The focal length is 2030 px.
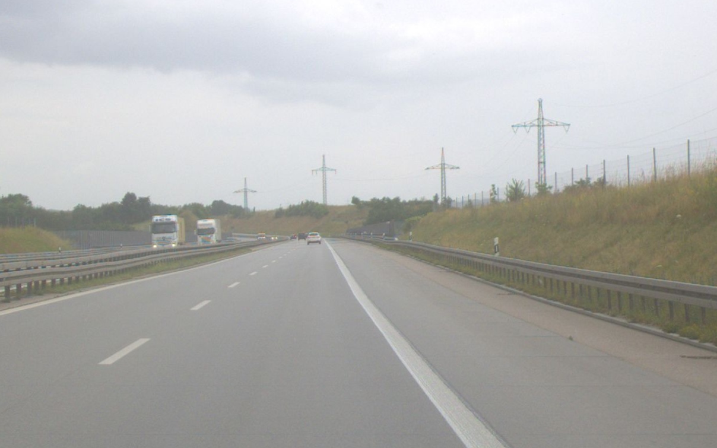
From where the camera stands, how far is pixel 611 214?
64.5 m

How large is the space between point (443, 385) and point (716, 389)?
2.74 meters

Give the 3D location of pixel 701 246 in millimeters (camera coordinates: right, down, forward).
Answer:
(7062, 459, 42040)

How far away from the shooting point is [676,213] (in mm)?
51716

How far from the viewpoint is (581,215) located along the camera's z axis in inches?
2825

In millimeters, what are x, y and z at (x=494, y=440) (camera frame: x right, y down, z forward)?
(1011, 1596, 15068)

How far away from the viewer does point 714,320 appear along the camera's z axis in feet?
100

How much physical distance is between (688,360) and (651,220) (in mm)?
30996

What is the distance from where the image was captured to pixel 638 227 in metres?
56.2

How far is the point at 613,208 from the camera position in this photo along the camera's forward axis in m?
64.4

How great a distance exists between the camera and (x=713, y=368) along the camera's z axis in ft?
76.7

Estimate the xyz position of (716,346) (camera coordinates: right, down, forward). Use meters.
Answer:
(4.86, 1.66, 27.71)

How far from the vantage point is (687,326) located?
3035cm

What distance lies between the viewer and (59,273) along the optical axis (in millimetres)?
53369
